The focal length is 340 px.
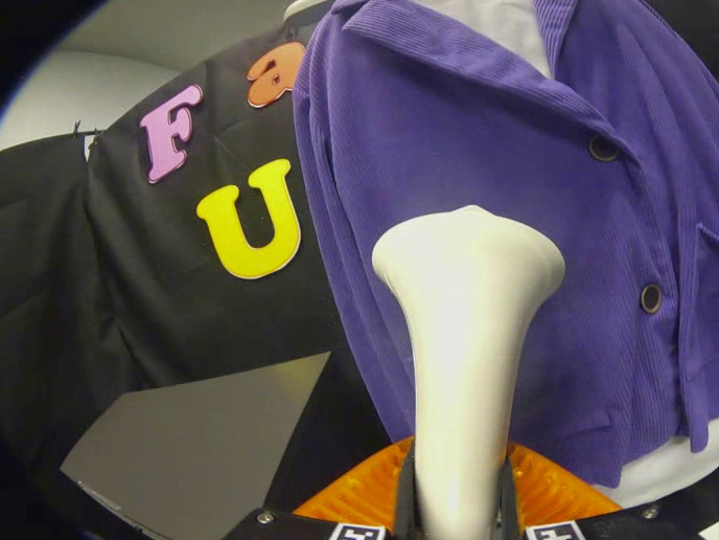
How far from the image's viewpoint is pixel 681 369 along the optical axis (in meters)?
0.157

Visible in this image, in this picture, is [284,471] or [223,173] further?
[223,173]

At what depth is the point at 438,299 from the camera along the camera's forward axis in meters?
0.127

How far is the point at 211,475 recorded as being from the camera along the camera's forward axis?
21.8 cm

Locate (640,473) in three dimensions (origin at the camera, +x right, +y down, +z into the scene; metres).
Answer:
(0.246, 0.221, 0.182)

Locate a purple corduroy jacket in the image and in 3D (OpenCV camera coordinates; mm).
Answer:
[507,165], at (94, -82, 203)

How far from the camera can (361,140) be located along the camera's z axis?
0.731ft

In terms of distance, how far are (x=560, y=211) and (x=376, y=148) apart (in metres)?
0.134

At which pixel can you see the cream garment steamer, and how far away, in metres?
(465, 343), 0.114 metres

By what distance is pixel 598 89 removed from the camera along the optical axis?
16.9 centimetres

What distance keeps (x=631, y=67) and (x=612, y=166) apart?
0.330 feet

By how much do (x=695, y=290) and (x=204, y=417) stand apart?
1.582 ft

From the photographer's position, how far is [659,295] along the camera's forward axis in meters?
0.168

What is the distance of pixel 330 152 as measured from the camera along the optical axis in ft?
0.808

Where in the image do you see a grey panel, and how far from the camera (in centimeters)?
(205, 443), 27.2 centimeters

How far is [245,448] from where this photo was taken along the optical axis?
24.7 centimetres

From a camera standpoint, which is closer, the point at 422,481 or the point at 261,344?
the point at 422,481

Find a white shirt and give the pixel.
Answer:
(487,8)

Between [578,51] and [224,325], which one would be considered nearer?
[578,51]

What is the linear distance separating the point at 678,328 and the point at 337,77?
33.2 centimetres

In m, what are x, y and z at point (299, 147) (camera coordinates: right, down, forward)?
(-0.055, -0.115, 0.267)
